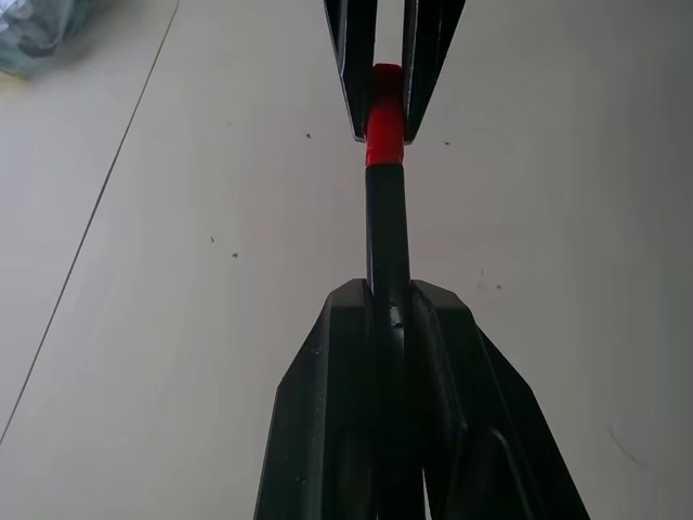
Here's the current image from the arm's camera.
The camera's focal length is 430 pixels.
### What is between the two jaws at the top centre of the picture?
The red end of a dark, pen-like stick

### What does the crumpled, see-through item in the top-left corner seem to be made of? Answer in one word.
Plastic

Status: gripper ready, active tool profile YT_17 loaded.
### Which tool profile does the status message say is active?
YT_17

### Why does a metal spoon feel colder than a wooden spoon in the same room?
Metal conducts heat away from your hand faster than wood does.

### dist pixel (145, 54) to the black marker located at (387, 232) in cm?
33.3

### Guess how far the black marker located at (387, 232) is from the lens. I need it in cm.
9.4

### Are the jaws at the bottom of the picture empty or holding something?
They are holding something.

